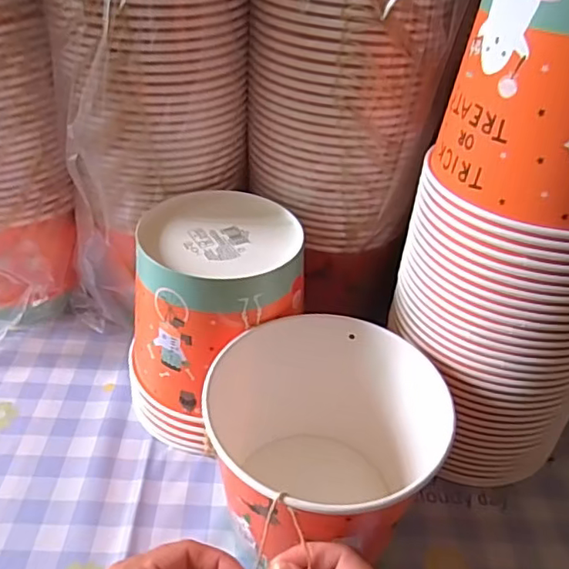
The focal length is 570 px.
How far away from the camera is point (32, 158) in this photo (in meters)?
0.506

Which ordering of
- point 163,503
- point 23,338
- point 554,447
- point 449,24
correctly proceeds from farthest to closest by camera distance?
point 23,338
point 554,447
point 163,503
point 449,24

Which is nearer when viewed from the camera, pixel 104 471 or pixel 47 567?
pixel 47 567

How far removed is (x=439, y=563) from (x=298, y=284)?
0.775 ft

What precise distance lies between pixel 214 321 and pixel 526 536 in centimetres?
30.2

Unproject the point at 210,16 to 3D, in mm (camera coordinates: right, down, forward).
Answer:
(-55, -198, 418)

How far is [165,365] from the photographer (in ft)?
1.489

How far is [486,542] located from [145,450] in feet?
0.953

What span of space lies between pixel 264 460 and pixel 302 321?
132 millimetres

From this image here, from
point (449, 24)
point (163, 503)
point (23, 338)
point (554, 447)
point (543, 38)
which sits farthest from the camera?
point (23, 338)

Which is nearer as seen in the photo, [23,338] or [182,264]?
[182,264]

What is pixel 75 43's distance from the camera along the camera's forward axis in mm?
425

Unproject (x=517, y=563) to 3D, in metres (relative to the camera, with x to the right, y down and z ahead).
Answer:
(0.178, 0.214, 0.433)

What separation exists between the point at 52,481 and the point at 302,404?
216mm

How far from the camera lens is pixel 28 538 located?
0.426 meters

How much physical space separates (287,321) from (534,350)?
7.09 inches

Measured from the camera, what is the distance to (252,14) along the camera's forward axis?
18.39 inches

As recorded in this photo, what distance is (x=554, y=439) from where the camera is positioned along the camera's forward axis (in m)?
0.492

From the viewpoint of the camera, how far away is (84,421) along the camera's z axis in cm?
51.5

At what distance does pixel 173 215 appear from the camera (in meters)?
0.479

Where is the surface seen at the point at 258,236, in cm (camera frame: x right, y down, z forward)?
(-2.1, -4.0, 46.7)

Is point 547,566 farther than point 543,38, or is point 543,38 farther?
point 547,566

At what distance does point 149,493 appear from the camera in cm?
46.1
